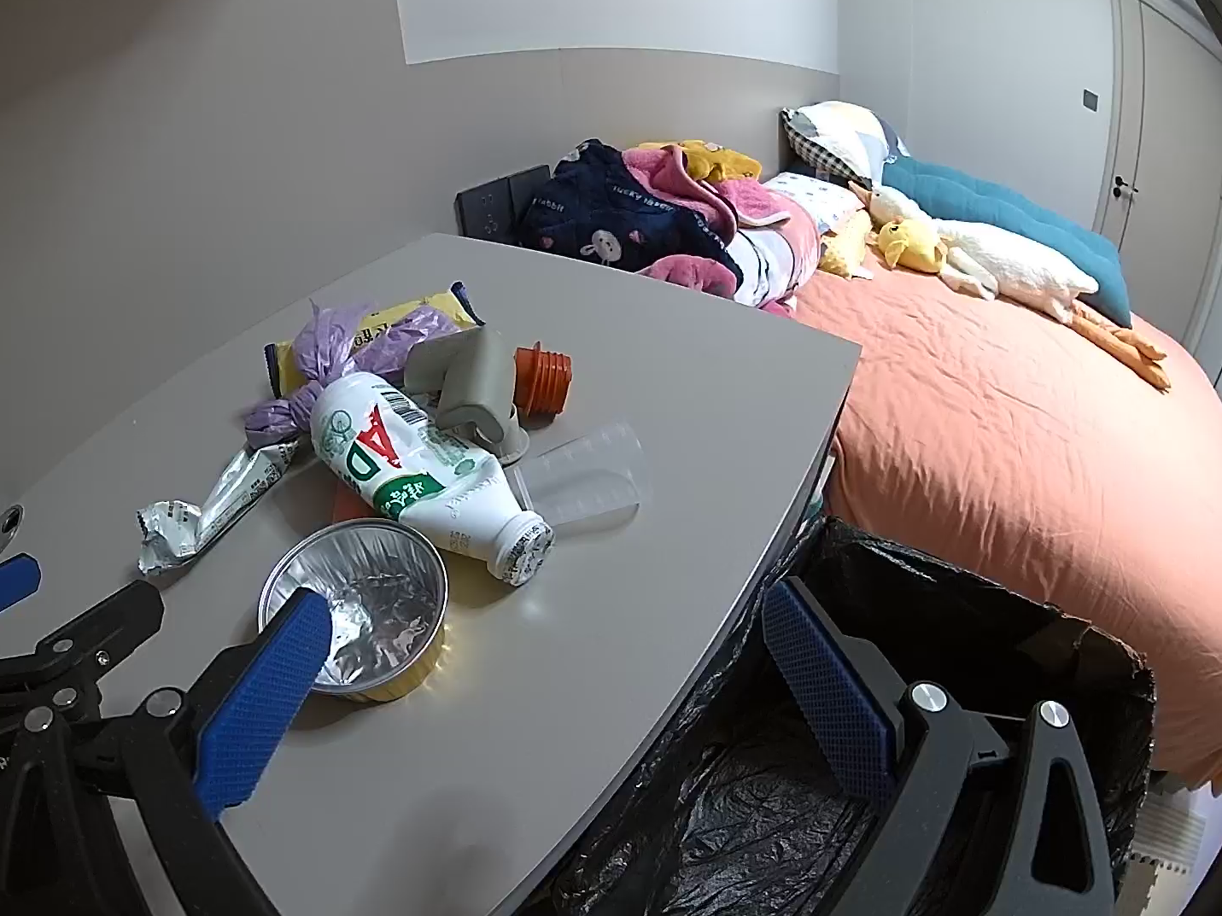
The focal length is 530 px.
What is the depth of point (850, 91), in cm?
185.3
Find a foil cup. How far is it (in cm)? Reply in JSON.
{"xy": [380, 576], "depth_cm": 22.0}
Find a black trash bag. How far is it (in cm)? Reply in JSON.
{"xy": [716, 850], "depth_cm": 32.4}
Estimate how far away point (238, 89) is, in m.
0.335
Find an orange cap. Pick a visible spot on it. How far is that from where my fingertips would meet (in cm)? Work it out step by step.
Where the fingertips would meet: pixel (551, 585), depth ≈ 12.9 cm
Orange cap: pixel (541, 372), depth ≈ 28.8 cm
Ahead = object depth - fingertip depth = 28.8 - 12.9 = 15.9 cm
Right of the fingertips ≈ -0.4 cm
Down from the fingertips ≈ -7.4 cm
Straight-line distance = √(ahead² + right² + down²) = √(15.9² + (-0.4)² + (-7.4)²) = 17.5 cm
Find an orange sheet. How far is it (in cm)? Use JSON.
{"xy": [996, 446], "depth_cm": 62.4}
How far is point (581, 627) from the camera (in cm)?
20.9
